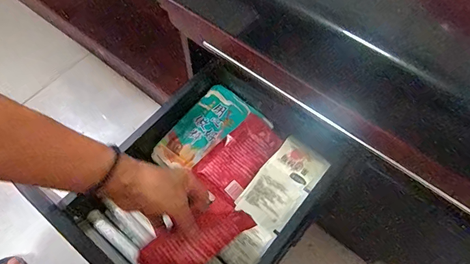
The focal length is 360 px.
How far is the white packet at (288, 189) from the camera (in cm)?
49.1
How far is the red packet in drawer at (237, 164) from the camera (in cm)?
54.3
